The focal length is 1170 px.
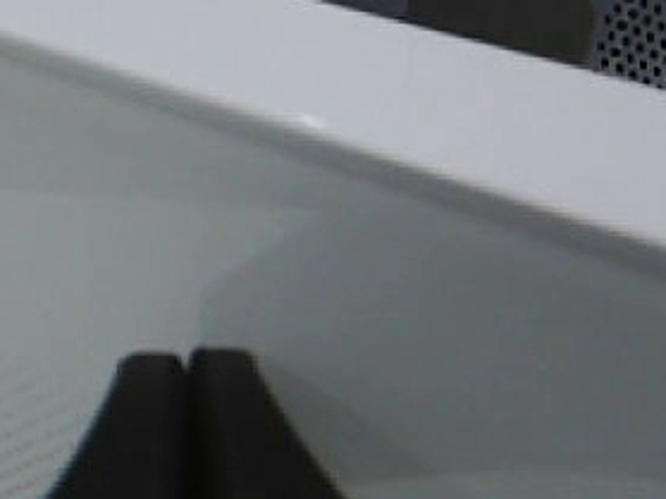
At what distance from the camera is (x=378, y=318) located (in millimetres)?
110

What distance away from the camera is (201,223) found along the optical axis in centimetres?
11.4

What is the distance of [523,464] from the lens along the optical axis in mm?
111

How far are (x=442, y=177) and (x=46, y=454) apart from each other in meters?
0.064

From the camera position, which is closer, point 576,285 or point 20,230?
point 576,285

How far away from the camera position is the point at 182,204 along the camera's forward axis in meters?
0.114

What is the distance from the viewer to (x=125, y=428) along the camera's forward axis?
0.099 m

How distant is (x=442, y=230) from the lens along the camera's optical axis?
10.4cm

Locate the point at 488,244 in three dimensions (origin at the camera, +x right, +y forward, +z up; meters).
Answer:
(0.013, 0.102, 0.001)

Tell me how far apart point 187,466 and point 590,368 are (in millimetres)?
35

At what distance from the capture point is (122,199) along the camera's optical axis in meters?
0.117

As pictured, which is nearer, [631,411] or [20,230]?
[631,411]

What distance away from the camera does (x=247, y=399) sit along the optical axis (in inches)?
4.19

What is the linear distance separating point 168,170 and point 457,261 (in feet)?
0.096

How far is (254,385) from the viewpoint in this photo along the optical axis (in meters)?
0.110

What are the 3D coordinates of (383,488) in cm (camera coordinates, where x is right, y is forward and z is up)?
(0.5, 11.9, -2.3)

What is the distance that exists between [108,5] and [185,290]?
0.104ft

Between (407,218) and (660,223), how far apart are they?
2.0 cm

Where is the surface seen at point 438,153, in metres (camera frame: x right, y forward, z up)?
(0.009, 0.104, 0.008)

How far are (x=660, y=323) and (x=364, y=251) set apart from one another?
0.025 meters
